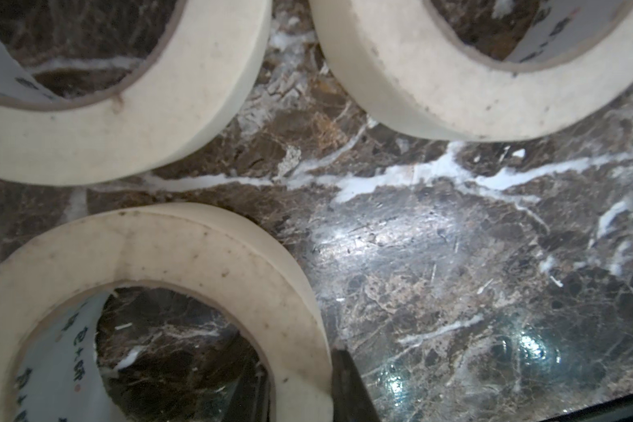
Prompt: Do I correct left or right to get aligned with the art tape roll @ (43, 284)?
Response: Left

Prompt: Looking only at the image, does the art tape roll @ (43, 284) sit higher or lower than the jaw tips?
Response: Higher

